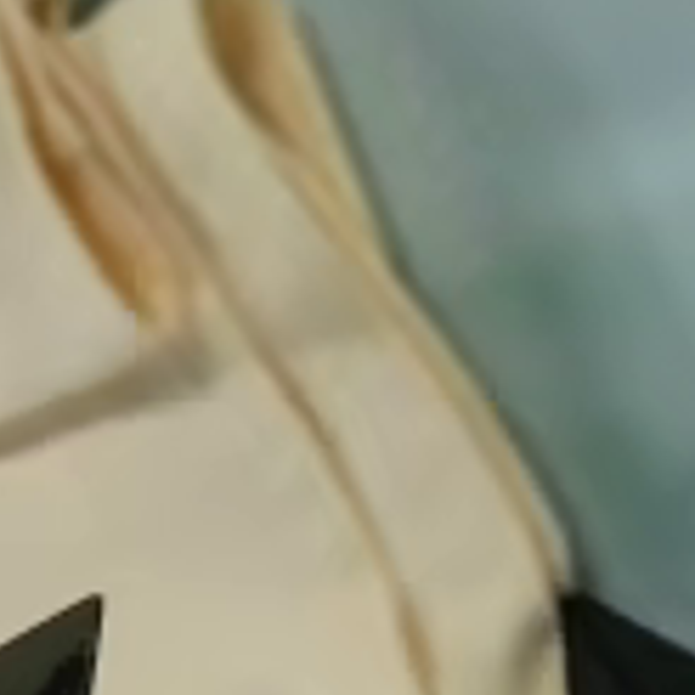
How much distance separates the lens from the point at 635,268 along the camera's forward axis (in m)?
0.15

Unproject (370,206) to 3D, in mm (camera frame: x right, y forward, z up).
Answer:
(3, 173, 19)

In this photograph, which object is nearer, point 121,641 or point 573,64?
point 573,64

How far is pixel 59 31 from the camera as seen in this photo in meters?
0.18

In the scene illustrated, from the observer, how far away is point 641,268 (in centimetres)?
15.4

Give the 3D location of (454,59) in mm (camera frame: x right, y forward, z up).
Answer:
(13, 161, 35)

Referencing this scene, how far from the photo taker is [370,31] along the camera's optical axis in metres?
0.17

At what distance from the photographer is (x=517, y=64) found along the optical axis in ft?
0.51

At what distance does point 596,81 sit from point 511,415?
44 mm

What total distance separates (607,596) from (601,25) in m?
0.07

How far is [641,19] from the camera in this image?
5.69 inches

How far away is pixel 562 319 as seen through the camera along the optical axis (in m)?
0.16

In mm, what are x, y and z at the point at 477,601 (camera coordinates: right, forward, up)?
(17, 171, -34)

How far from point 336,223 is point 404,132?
15mm

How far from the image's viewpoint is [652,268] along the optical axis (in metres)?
0.15

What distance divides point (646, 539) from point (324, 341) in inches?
1.93

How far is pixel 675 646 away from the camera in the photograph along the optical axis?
0.554 ft

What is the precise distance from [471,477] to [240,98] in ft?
0.19

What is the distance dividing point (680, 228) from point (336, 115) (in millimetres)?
49
